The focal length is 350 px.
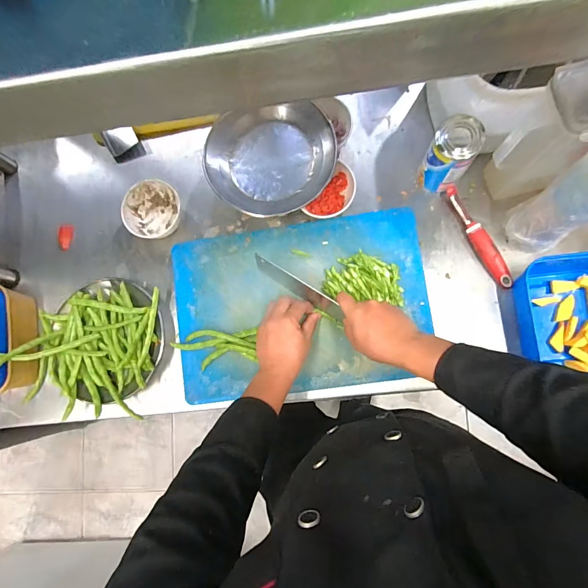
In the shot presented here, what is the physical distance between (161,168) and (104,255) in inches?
8.07

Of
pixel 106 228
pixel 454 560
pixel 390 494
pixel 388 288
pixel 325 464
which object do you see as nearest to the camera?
pixel 454 560

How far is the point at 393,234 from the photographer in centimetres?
62.5

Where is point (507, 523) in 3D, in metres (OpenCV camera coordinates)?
(0.135, 0.146, 0.213)

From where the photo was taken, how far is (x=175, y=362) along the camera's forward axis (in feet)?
2.14

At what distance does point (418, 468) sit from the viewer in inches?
11.52

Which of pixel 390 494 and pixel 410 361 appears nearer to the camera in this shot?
pixel 390 494

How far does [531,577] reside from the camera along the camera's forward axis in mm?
178

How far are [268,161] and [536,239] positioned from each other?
0.47m

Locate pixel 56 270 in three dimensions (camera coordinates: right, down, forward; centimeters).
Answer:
(-46.2, -4.4, 68.7)

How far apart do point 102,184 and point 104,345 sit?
1.078ft

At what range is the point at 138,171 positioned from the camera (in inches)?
28.29

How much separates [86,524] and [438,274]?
5.646 feet

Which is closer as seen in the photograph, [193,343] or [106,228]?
[193,343]

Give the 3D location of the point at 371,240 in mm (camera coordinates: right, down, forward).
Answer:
(136, -91, 629)

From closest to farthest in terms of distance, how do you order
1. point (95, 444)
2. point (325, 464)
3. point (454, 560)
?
point (454, 560)
point (325, 464)
point (95, 444)

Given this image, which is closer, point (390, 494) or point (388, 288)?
point (390, 494)

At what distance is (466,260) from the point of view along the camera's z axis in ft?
2.06

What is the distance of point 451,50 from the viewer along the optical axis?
1.655 ft

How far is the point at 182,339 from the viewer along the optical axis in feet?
2.06

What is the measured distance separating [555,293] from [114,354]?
765 mm

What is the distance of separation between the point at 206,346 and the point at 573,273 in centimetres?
63.7

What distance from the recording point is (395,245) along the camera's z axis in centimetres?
62.2
